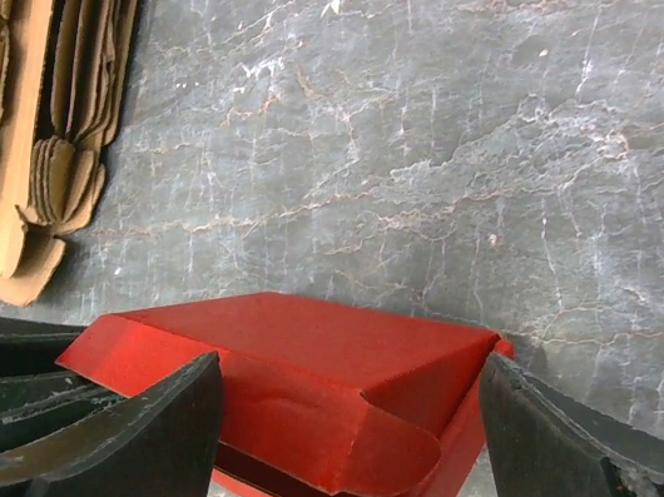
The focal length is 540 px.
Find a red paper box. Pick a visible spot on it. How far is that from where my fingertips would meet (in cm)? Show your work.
Where the fingertips would meet: pixel (351, 363), depth ≈ 15.0 cm
Red paper box: pixel (353, 435), depth ≈ 12.4 cm
Ahead = object depth - fingertip depth = 12.4 - 15.0 = -2.6 cm
Right of the fingertips ≈ 0.1 cm
Down from the fingertips ≈ 1.4 cm
Straight-line distance = sqrt(ahead^2 + right^2 + down^2) = sqrt((-2.6)^2 + 0.1^2 + 1.4^2) = 3.0 cm
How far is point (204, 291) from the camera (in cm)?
31.0
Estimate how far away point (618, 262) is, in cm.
18.2
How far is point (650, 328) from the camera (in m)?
0.174
